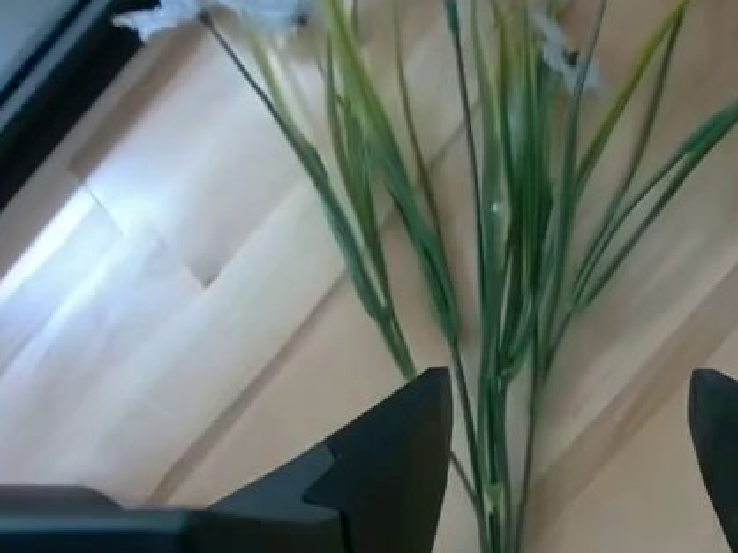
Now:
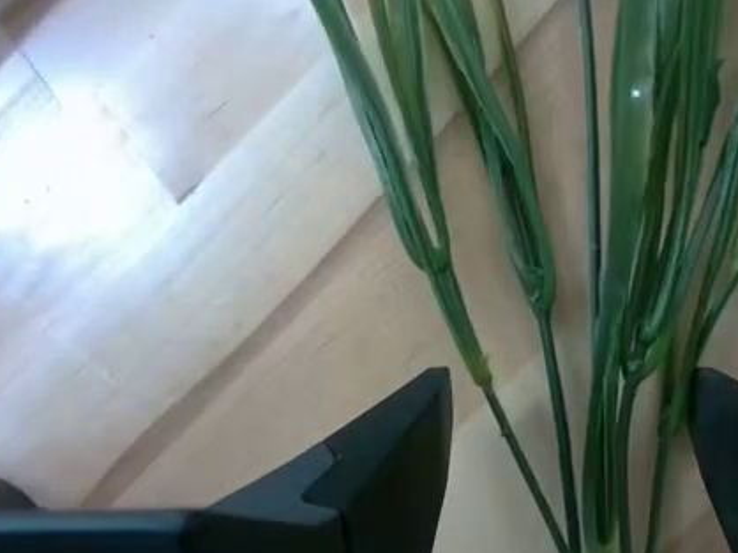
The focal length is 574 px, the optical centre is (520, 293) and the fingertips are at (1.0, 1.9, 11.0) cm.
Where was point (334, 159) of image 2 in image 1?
[309, 252]
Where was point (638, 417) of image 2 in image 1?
[512, 404]
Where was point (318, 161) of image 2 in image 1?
[298, 254]
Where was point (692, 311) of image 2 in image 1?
[544, 336]
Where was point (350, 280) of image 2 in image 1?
[323, 331]
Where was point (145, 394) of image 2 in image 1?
[189, 420]
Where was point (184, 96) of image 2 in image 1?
[205, 213]
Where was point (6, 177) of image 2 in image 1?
[80, 275]
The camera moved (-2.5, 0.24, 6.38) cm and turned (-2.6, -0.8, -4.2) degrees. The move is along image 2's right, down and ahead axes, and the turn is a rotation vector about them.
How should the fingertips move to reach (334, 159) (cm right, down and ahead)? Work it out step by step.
Match in image 1: (309, 252)
Lens distortion: small
Corrected for the turn = (309, 252) rotated by (2.6, 0.8, 4.2) degrees = (322, 211)
Shift in y = 211 − 159 = 52 px
Pixels from centre = 211 − 293 = -82 px
Depth = (focal length × move down − pixels from centre × move ahead) ÷ shift = (574 × 0.24 − (-82) × 6.38) ÷ 52 = (137.76 − (-523.16)) ÷ 52 = 660.92 ÷ 52 = 12.7 cm
Right of the camera = (x − centre x) × depth ÷ focal length = (334 − 520) × 12.7 ÷ 574 = -4.1 cm
Down from the camera = (y − centre y) × depth ÷ focal length = (159 − 293) × 12.7 ÷ 574 = -3.0 cm
From the fingertips = (right, down, depth) − fingertips = (-4.1, -3.0, 12.7) − (1.0, 1.9, 11.0) = (-5.1, -4.9, 1.7) cm
Would the fingertips close on that exact spot? no
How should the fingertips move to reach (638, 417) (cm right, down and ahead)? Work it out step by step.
Match in image 1: (512, 404)
Lens distortion: small
Corrected for the turn = (512, 404) rotated by (2.6, 0.8, 4.2) degrees = (513, 377)
Shift in x = 513 − 638 = -125 px
Pixels from centre = 513 − 520 = -7 px
Depth = (focal length × move right − pixels from centre × move ahead) ÷ shift = (574 × (-2.5) − (-7) × 6.38) ÷ (-125) = (-1435 − (-44.66)) ÷ (-125) = -1390.34 ÷ (-125) = 11.1 cm
Right of the camera = (x − centre x) × depth ÷ focal length = (638 − 520) × 11.1 ÷ 574 = 2.3 cm
Down from the camera = (y − centre y) × depth ÷ focal length = (417 − 293) × 11.1 ÷ 574 = 2.4 cm
From the fingertips = (right, down, depth) − fingertips = (2.3, 2.4, 11.1) − (1.0, 1.9, 11.0) = (1.3, 0.5, 0.1) cm
Would the fingertips close on that exact spot? yes
